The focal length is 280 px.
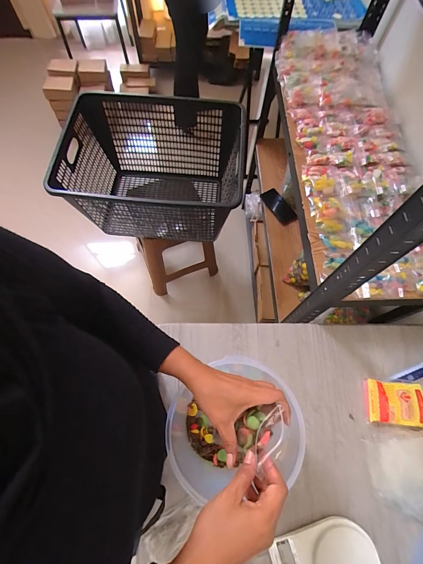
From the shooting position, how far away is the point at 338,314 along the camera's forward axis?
83.9cm

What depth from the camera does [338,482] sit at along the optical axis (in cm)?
55.7

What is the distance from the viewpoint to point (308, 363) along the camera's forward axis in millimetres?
645

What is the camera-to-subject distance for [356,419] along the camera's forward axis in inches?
23.69

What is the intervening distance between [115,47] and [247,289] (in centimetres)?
186.2

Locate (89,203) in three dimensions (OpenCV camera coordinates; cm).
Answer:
(-35.4, -22.9, 81.0)

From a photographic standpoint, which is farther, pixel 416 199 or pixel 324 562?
pixel 324 562

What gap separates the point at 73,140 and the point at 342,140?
81.4cm

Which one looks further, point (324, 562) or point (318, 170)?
point (318, 170)

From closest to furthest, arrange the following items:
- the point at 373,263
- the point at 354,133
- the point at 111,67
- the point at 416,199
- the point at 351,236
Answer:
the point at 416,199 < the point at 373,263 < the point at 351,236 < the point at 354,133 < the point at 111,67

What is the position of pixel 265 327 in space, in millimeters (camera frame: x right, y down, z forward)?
(130, 111, 678)

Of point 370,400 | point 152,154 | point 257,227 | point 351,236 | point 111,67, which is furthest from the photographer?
point 111,67

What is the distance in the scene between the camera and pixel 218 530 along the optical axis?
0.951 feet

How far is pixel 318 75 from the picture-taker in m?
0.826

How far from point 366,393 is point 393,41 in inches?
40.84

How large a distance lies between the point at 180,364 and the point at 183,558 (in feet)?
0.665

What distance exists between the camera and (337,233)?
66.3 centimetres

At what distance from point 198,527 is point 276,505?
0.284ft

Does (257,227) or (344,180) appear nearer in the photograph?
(344,180)

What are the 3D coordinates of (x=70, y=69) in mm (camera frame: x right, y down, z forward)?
(-760, -1148, 1500)

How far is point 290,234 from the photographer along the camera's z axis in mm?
1060

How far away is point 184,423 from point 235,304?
1662 mm

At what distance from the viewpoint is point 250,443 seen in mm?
371
